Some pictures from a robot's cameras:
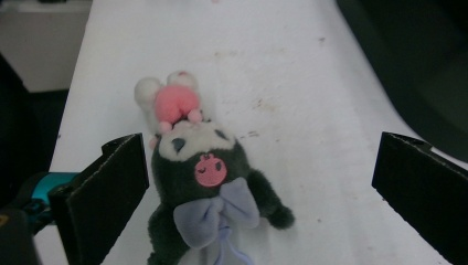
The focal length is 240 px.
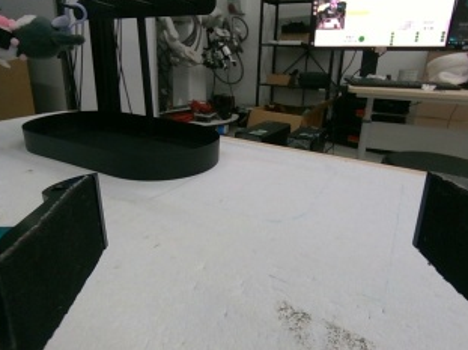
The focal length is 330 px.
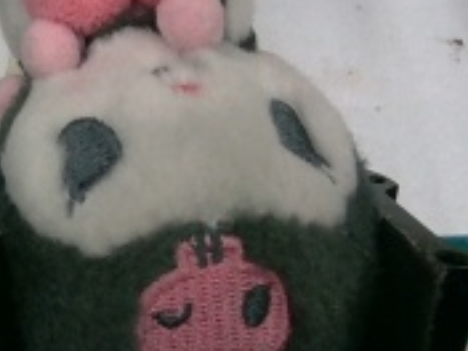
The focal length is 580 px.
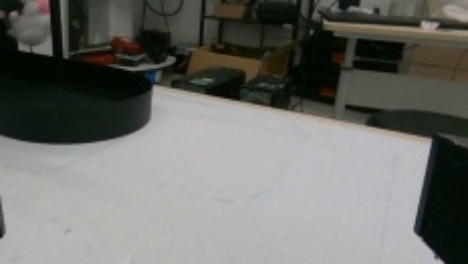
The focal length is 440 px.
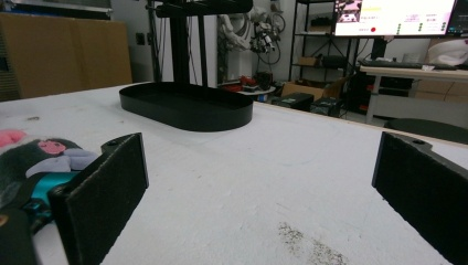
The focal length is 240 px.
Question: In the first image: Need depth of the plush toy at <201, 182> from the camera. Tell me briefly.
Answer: 5.3 inches from the camera.

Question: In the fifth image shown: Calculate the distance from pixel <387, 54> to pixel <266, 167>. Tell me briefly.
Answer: I'd say 116.9 inches.

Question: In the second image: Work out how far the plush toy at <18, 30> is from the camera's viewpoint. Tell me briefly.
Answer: 16.6 inches from the camera.

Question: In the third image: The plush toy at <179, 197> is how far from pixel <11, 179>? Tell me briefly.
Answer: The distance is about 0.9 inches.

